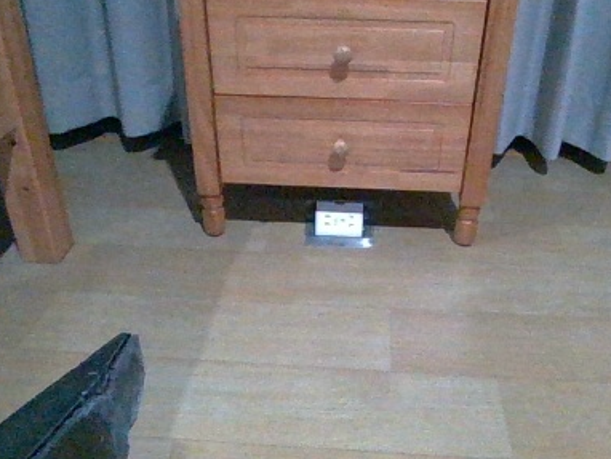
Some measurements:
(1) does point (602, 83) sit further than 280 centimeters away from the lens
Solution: no
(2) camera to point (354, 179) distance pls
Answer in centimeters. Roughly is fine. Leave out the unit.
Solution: 98
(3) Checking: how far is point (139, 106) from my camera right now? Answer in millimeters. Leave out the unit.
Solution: 1266
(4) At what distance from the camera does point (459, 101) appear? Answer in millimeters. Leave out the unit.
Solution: 901
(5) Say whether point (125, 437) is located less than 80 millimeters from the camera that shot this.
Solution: no
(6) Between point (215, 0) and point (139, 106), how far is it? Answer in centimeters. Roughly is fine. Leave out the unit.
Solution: 46
